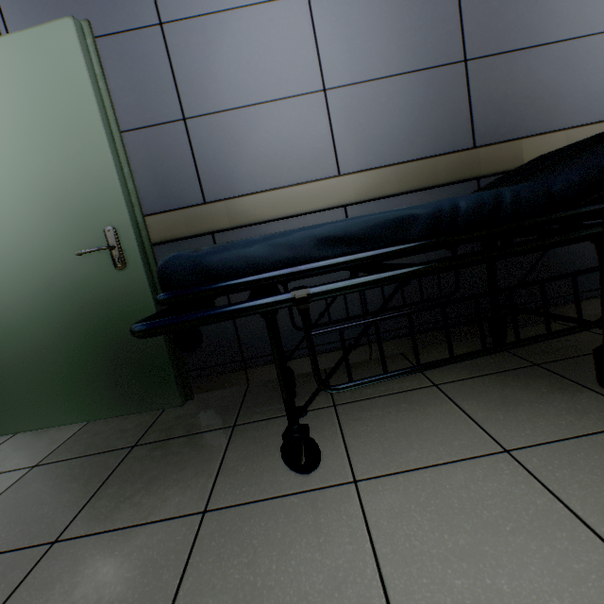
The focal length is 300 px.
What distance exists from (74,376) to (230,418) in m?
0.99

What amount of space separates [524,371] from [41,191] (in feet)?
8.49

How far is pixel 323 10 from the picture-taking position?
165 centimetres

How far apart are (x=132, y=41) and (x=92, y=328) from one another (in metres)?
1.60

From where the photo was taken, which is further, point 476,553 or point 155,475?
point 155,475

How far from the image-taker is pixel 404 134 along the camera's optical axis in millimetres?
1765

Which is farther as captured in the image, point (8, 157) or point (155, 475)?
point (8, 157)

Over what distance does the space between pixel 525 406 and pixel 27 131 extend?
262cm

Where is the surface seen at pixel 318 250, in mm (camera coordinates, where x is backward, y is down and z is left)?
(-889, -151, -49)

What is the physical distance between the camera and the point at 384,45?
1688mm

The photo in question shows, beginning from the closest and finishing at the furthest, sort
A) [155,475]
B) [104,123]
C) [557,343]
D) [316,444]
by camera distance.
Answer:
[316,444] → [155,475] → [104,123] → [557,343]

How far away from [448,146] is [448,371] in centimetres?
130

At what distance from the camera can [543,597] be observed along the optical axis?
60 cm

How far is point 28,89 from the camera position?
4.90 ft

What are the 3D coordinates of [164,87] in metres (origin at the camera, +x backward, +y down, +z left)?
(-1.69, -1.20, 0.77)

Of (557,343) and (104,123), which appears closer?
(104,123)

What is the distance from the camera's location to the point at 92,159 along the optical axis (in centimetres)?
154

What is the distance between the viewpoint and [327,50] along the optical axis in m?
1.68

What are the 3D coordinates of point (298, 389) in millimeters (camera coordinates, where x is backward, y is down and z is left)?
(-1731, 500, 19)

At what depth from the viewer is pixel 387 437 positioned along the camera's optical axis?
116 cm

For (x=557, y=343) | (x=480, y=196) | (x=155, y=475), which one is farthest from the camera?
(x=557, y=343)

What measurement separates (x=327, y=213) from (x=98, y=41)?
1.55 m

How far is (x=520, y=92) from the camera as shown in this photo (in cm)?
175
